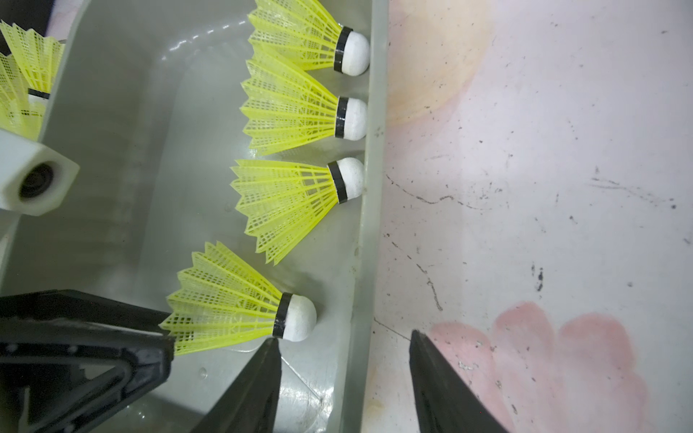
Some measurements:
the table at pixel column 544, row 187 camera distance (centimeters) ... 14.6
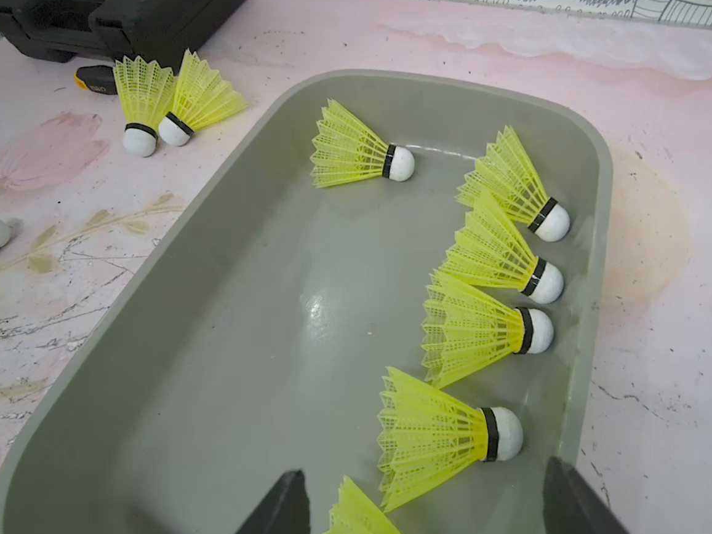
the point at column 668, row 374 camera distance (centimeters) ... 22.7
